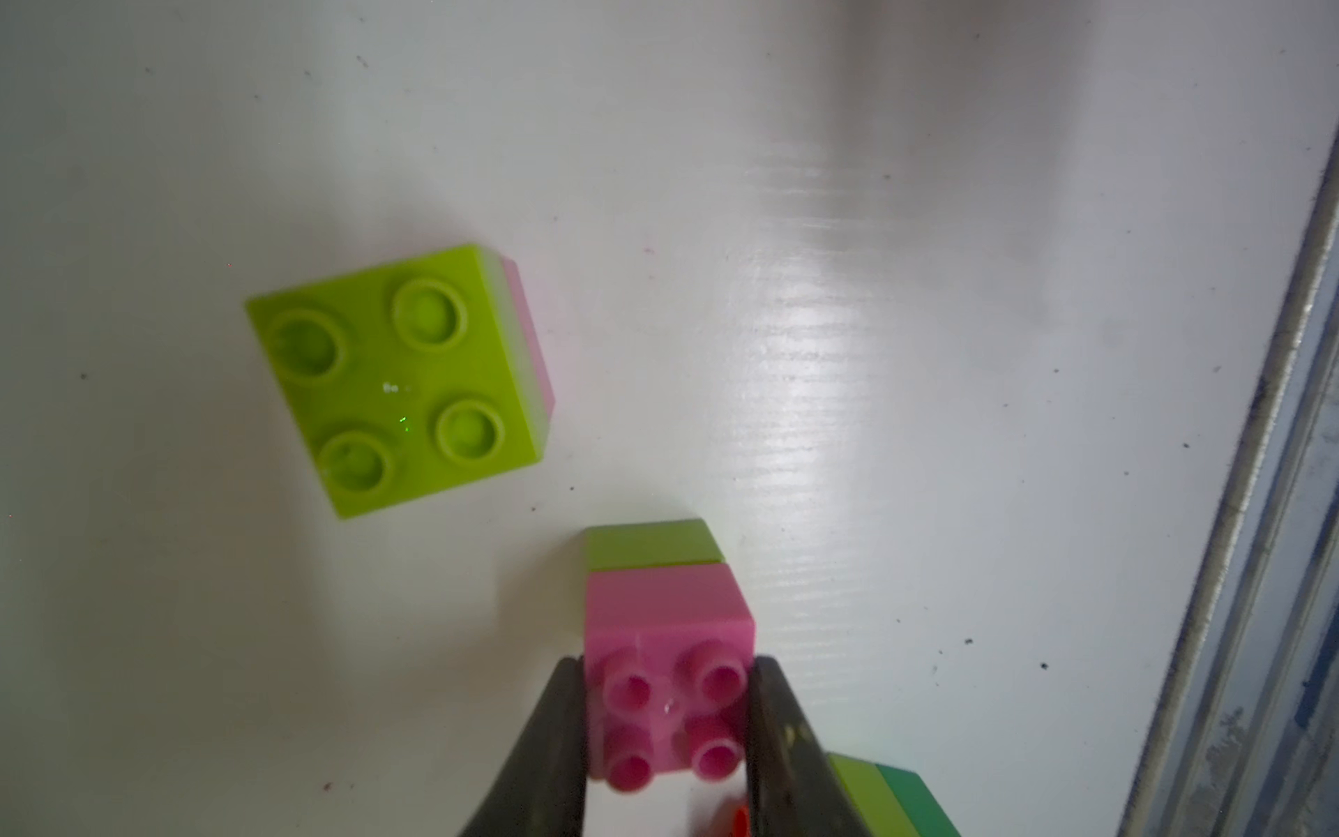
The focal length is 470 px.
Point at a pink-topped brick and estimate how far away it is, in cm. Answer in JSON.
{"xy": [667, 617], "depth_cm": 8.5}
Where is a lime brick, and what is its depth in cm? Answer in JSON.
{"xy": [402, 358], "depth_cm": 6.5}
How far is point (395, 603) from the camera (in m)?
0.113
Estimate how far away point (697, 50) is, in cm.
9.8
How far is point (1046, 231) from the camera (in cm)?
12.2
